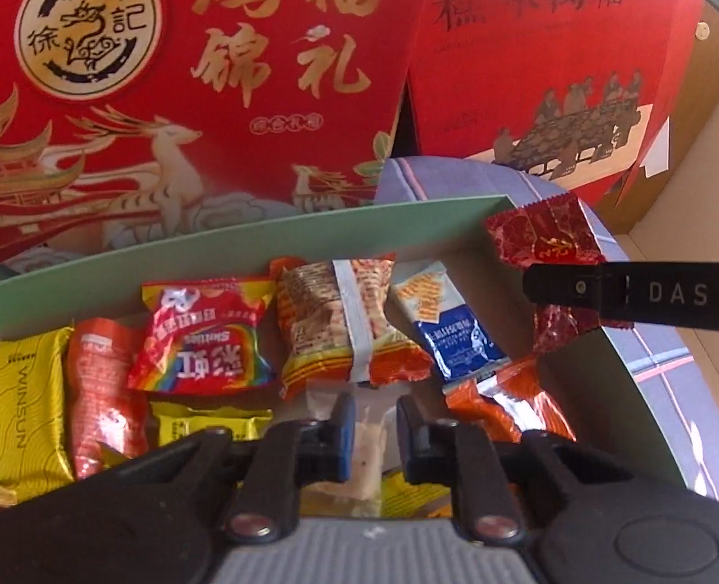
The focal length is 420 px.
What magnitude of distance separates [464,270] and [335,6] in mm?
204

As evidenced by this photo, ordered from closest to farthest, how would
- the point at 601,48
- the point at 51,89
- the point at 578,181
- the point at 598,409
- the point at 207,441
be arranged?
the point at 207,441 → the point at 51,89 → the point at 598,409 → the point at 601,48 → the point at 578,181

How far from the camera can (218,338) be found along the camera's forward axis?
0.706 feet

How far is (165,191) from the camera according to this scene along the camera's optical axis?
21.3cm

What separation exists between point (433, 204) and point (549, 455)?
20.7 cm

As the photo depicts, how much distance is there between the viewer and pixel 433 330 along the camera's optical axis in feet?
0.821

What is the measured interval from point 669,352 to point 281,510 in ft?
1.316

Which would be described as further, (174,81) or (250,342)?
(250,342)

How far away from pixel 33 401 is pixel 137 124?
6.30 inches

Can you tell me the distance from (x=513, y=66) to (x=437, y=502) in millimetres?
364

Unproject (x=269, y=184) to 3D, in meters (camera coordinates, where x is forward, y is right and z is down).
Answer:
(0.236, -0.053, -0.063)

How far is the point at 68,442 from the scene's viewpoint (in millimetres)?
171

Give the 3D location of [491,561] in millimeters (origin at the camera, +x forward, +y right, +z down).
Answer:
(50, 19, 40)

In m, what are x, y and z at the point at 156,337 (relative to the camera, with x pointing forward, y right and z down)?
(0.207, -0.110, 0.024)

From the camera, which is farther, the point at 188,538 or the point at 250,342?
the point at 250,342

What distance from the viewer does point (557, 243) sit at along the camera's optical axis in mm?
203

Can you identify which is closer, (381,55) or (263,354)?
(381,55)

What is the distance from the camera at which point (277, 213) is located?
0.255 metres

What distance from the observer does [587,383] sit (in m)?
0.233

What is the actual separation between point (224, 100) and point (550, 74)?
33.2cm

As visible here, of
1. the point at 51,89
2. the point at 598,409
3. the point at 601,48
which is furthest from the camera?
the point at 601,48

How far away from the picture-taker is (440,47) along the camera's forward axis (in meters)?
0.297

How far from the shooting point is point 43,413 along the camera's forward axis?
0.565 feet
